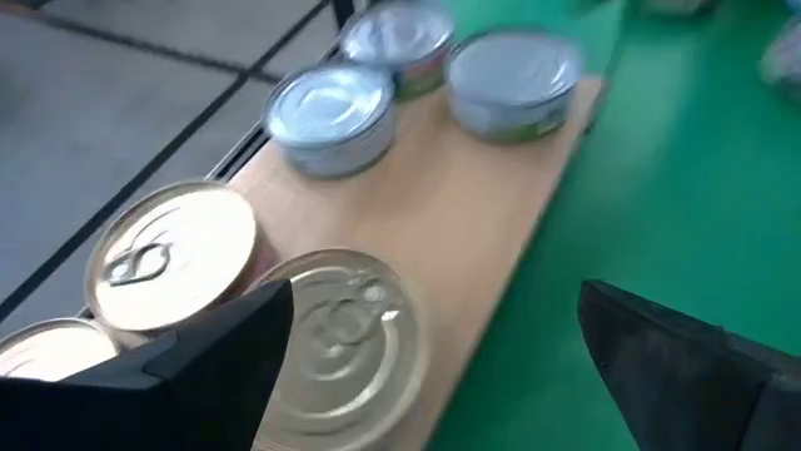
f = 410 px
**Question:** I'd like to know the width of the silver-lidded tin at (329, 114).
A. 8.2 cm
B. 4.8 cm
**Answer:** A.

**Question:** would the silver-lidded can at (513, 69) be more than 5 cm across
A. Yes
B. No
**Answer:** A.

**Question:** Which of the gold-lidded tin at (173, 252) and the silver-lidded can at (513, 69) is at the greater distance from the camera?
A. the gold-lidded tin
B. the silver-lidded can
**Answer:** B.

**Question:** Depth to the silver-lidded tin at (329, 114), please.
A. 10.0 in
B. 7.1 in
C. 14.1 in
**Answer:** A.

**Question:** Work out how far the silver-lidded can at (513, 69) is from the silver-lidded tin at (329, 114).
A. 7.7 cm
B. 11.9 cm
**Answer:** B.

